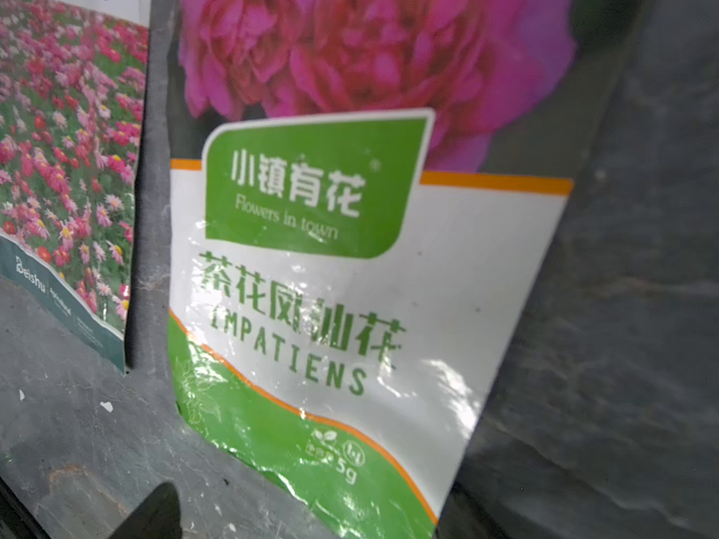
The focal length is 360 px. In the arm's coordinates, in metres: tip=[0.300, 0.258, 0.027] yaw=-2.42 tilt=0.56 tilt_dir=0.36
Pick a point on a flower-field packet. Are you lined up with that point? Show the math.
Flower-field packet: at (386, 110)
Where the gripper would land: (337, 464)
Error right in the picture ≈ 0.011 m
Error up in the picture ≈ 0.089 m
Picture right, in the arm's axes = (cos(yaw), sin(yaw)) = (cos(-2.42), sin(-2.42)) = (-0.751, -0.661)
Picture up, in the arm's axes = (-sin(yaw), cos(yaw)) = (0.661, -0.751)
Move = error right × picture right + error up × picture up = 0.011 × (-0.751, -0.661) + 0.089 × (0.661, -0.751) = (0.051, -0.074) m
New position = tip + move = (0.300, 0.258) + (0.051, -0.074) = (0.351, 0.184) m
Distance to move = √(0.051² + (-0.074)²) = 0.090 m
Lined up (within 0.02 m)? 0.090 ≥ 0.02, so no
